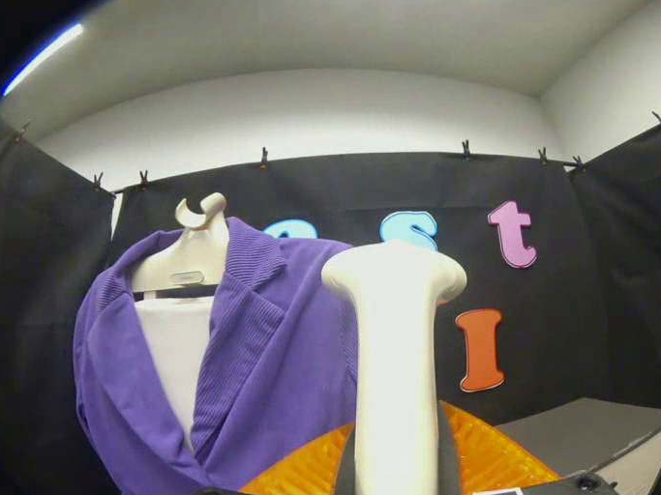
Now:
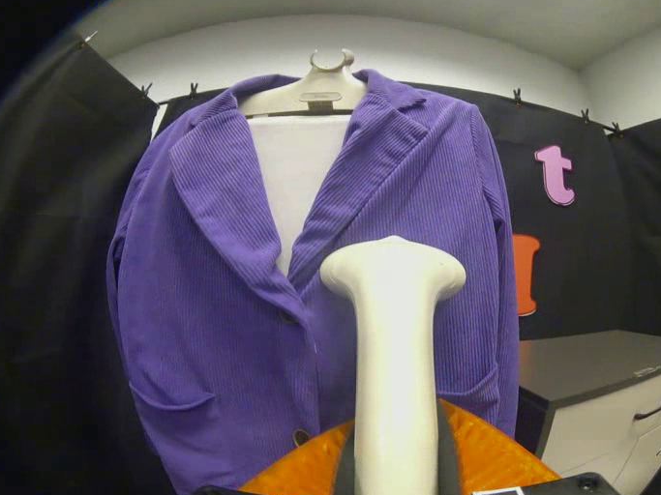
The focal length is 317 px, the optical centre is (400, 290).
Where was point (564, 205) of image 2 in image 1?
[525, 267]
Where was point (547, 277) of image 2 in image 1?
[512, 347]
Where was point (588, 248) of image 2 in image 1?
[555, 307]
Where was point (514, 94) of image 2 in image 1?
[463, 147]
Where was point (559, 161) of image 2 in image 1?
[516, 218]
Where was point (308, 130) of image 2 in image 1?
[182, 320]
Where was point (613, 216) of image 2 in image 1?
[580, 266]
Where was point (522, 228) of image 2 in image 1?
[475, 303]
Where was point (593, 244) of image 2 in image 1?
[560, 301]
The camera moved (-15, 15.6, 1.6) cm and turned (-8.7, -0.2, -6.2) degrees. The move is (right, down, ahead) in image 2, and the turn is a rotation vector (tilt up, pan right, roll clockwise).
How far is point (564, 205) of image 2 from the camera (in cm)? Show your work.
In image 1: (525, 267)
Lens distortion: too large to triangulate
Estimated depth ≈ 104.3 cm
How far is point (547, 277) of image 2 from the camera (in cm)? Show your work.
In image 1: (512, 347)
Lens distortion: too large to triangulate
Estimated depth ≈ 103.5 cm
